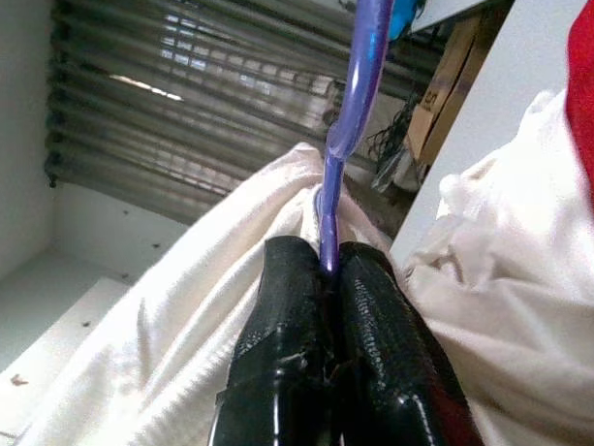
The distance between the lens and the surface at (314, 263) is 83 mm.
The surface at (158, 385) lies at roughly 102 mm from the camera.
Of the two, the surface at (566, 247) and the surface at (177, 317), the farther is the surface at (566, 247).
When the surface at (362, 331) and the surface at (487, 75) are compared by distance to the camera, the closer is the surface at (362, 331).
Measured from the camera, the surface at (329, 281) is 81 mm away.
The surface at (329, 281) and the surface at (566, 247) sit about 127 mm from each other.
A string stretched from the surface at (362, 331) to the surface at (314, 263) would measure 21 mm.
